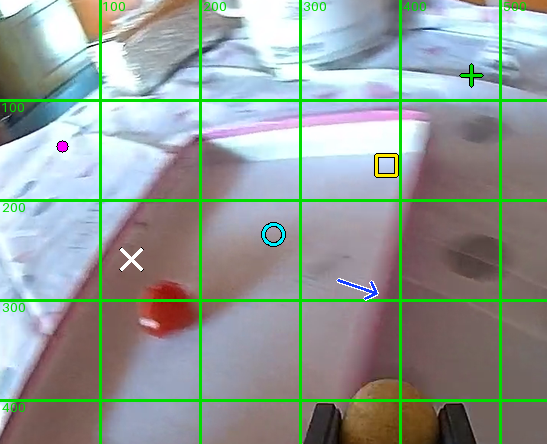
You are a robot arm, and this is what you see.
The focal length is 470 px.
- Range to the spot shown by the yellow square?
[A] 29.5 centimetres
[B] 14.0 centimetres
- [A] 29.5 centimetres
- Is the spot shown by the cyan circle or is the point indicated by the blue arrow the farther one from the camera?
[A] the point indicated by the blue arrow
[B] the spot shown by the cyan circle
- [B] the spot shown by the cyan circle
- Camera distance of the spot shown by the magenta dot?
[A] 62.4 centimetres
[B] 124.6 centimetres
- [A] 62.4 centimetres
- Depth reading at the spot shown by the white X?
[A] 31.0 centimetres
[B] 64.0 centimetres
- [A] 31.0 centimetres
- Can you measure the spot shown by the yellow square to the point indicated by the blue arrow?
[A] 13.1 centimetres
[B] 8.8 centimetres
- [A] 13.1 centimetres
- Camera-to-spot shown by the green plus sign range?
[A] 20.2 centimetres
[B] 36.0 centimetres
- [B] 36.0 centimetres
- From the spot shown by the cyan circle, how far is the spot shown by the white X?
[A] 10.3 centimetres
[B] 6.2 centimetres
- [A] 10.3 centimetres
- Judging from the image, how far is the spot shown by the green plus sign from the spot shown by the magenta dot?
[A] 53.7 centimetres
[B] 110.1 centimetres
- [A] 53.7 centimetres
